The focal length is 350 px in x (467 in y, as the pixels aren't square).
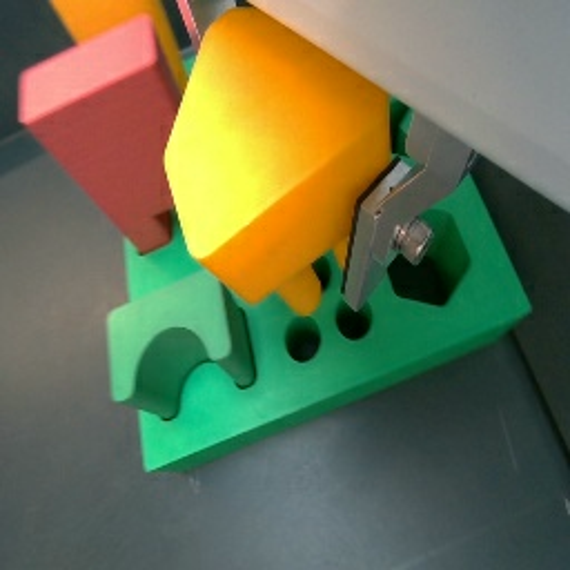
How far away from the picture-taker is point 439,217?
0.221 metres

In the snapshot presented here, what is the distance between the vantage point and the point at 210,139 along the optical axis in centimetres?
11.3

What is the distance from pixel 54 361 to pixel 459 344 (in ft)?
0.992

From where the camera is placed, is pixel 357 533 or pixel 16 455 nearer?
pixel 357 533

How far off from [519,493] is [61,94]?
0.295m

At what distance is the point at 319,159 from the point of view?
0.103 meters

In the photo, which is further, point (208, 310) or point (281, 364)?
point (281, 364)

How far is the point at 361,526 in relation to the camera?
218mm

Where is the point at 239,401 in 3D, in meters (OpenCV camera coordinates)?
(-0.023, 0.051, 0.202)

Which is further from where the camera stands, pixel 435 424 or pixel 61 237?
pixel 61 237

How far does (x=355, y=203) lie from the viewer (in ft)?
0.383

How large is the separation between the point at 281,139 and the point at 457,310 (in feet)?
0.468

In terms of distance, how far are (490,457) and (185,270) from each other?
21.5 centimetres

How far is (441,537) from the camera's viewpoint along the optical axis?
0.688 ft

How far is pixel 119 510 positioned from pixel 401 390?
208 mm

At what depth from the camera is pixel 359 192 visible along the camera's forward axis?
12.3 centimetres

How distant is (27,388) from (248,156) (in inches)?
10.91

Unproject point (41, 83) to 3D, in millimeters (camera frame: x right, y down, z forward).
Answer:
(-107, -68, 154)

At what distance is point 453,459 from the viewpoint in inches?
8.67

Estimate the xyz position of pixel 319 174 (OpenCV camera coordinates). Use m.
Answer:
(0.012, -0.025, 0.105)

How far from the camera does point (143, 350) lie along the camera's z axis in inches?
6.52

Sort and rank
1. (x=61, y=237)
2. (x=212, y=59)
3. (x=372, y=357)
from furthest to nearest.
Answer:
(x=61, y=237)
(x=372, y=357)
(x=212, y=59)

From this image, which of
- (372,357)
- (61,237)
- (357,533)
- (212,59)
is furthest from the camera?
(61,237)
